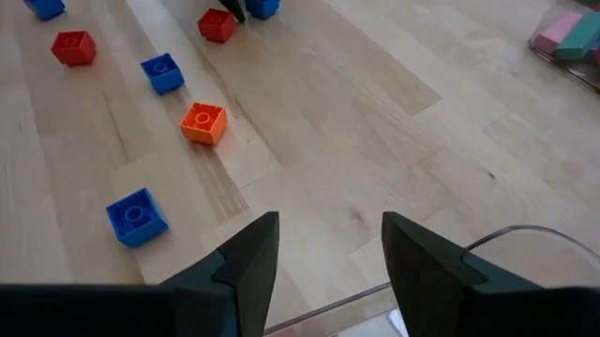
Which fits the blank to make this false, farther from or closer to: 'the red block near (73, 46) is ___ the camera than the blue block near (138, 223)'?
closer to
Shifting the gripper to the camera's left: is that moving closer to the small orange block near (202, 124)?
yes
Which sits closer to the frame's left border: the small orange block near (202, 124) or the red block near (73, 46)?
the red block
Would the blue block near (138, 223) mostly fit inside a crop of the image's left half?
yes
Trimming one side off the image so that the blue block near (138, 223) stays in, which side goes, the left or right?
right
